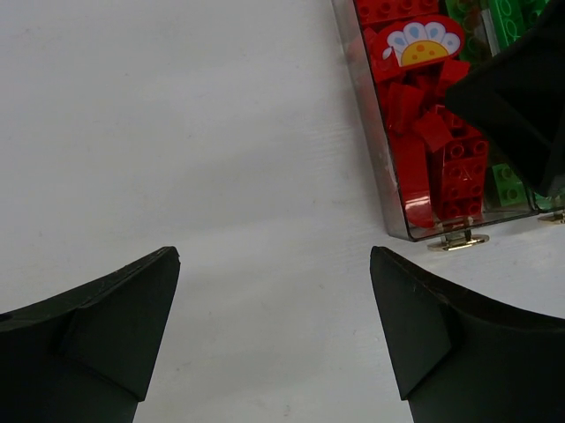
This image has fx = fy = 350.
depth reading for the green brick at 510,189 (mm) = 244
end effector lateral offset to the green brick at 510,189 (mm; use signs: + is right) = +167
